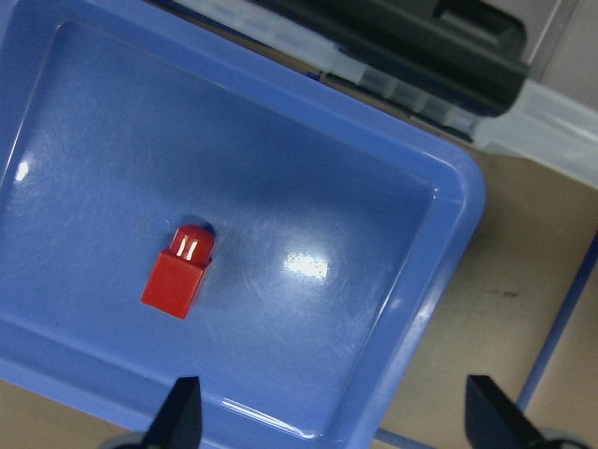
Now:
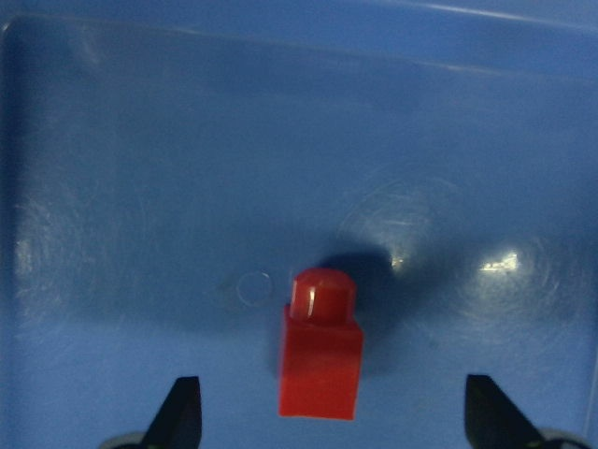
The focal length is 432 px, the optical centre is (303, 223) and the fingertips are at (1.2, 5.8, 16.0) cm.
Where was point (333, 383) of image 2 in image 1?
[177, 293]
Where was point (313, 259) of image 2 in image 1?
[197, 222]
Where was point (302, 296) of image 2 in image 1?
[178, 239]
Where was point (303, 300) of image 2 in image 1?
[178, 241]
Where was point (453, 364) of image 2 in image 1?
[269, 318]
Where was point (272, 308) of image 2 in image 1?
[163, 242]
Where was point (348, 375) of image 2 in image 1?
[187, 291]
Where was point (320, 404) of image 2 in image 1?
[166, 303]
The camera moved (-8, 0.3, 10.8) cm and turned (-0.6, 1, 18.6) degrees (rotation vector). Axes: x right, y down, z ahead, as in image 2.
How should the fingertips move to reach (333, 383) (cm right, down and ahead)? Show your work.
Match in image 1: (177, 293)
Lens distortion: small
Without the rotation = (177, 293) rotated by (0.6, -1, -18.6) degrees = (198, 327)
Parallax in x = 198 - 333 = -135 px
Pixels from centre = 198 - 303 = -105 px
Depth = (focal length * move right - pixels from centre * move ahead) / parallax = (432 * (-8) - (-105) * 10.8) / (-135) = (-3456 - (-1134)) / (-135) = -2322 / (-135) = 17.2 cm
Right of the camera = (x - centre x) * depth / focal length = (333 - 303) * 17.2 / 432 = 1.2 cm
Down from the camera = (y - centre y) * depth / focal length = (383 - 223) * 17.2 / 432 = 6.4 cm
From the fingertips = (right, down, depth) - fingertips = (1.2, 6.4, 17.2) - (1.2, 5.8, 16.0) = (0.0, 0.6, 1.2) cm
Between the fingers? maybe
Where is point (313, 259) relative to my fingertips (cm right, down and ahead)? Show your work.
Match in image 1: (197, 222)
Lens distortion: small
Without the rotation = (197, 222) rotated by (0.6, -1, -18.6) degrees = (194, 253)
Parallax in x = 194 - 313 = -119 px
Pixels from centre = 194 - 303 = -109 px
Depth = (focal length * move right - pixels from centre * move ahead) / parallax = (432 * (-8) - (-109) * 10.8) / (-119) = (-3456 - (-1177.2)) / (-119) = -2278.8 / (-119) = 19.1 cm
Right of the camera = (x - centre x) * depth / focal length = (313 - 303) * 19.1 / 432 = 0.4 cm
Down from the camera = (y - centre y) * depth / focal length = (259 - 223) * 19.1 / 432 = 1.6 cm
From the fingertips = (right, down, depth) - fingertips = (0.4, 1.6, 19.1) - (1.2, 5.8, 16.0) = (-0.8, -4.2, 3.1) cm
Between the fingers? no
